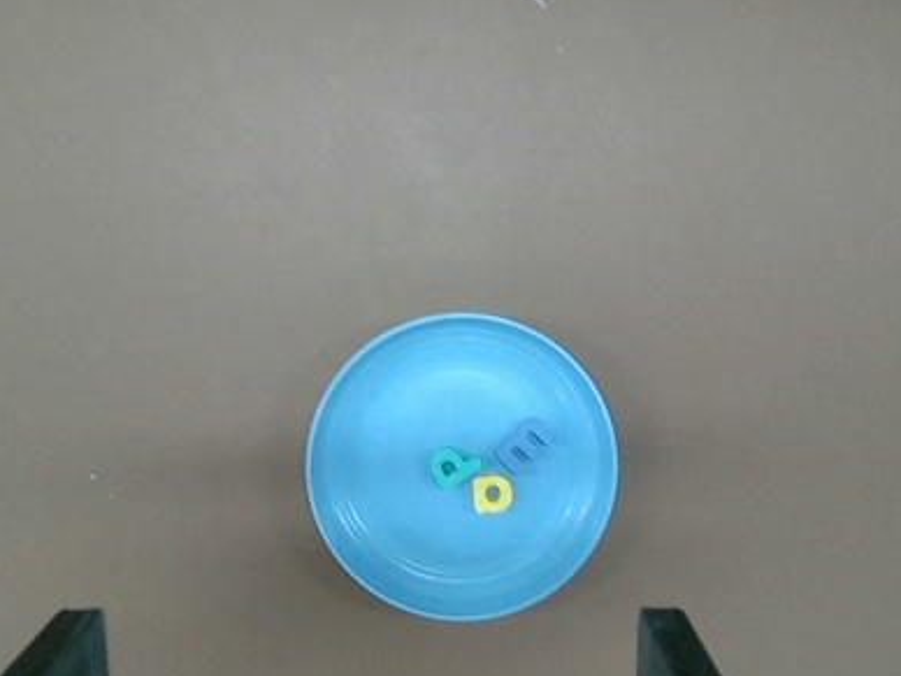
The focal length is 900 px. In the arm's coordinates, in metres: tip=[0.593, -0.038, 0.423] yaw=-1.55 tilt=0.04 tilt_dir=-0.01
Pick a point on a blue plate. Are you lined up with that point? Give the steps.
Blue plate: at (453, 382)
Spot straight below the gripper: (417, 354)
Error right in the picture ≈ 0.024 m
Error up in the picture ≈ -0.018 m
Picture right, in the arm's axes = (cos(yaw), sin(yaw)) = (cos(-1.55), sin(-1.55)) = (0.021, -1.000)
Picture up, in the arm's axes = (-sin(yaw), cos(yaw)) = (1.000, 0.021)
Move = error right · picture right + error up · picture up = 0.024 · (0.021, -1.000) + (-0.018) · (1.000, 0.021) = (-0.017, -0.024) m
Goal = tip + move = (0.593, -0.038) + (-0.017, -0.024) = (0.576, -0.062) m
Length of the move = √((-0.017)² + (-0.024)²) = 0.029 m
Lined up (within 0.02 m)? 0.029 ≥ 0.02, so no
